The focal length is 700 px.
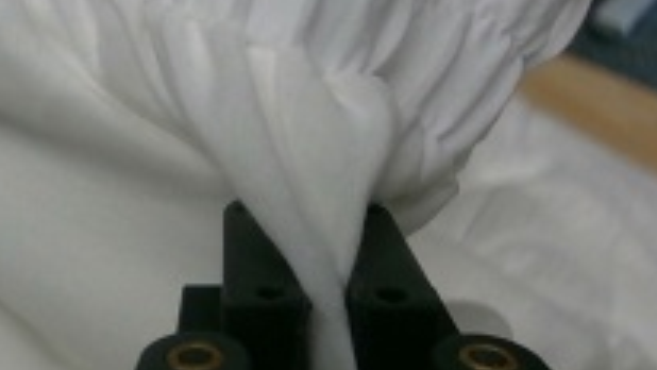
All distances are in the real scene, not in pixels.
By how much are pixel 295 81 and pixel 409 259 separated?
29 mm

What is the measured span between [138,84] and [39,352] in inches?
6.45

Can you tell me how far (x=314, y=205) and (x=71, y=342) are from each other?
7.1 centimetres

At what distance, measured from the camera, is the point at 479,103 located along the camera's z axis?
0.11m

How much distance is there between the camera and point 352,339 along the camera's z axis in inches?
3.23

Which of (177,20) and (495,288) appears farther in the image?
(495,288)

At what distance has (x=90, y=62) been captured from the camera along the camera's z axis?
0.10 m

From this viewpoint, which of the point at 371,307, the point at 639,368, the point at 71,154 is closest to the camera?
the point at 371,307

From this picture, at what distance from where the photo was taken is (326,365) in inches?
3.24

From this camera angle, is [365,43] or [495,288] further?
[495,288]

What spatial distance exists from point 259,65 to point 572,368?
19.6cm

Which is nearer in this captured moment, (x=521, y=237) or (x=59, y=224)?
(x=59, y=224)

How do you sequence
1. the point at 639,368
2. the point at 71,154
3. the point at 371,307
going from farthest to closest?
the point at 639,368
the point at 71,154
the point at 371,307

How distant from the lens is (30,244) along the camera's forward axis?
127 mm

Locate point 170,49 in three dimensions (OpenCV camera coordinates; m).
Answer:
(-0.023, -0.019, 0.098)

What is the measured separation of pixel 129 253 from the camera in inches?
4.82

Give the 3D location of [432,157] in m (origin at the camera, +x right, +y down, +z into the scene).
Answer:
(0.016, -0.004, 0.111)

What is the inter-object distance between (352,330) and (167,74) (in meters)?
0.04

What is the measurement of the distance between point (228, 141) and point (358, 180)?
0.02 meters

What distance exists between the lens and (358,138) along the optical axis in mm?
96

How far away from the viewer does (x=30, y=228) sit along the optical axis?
4.96 inches

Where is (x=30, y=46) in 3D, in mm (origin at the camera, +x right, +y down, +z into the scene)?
(-46, -22, 104)

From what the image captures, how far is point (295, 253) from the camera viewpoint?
9.0cm
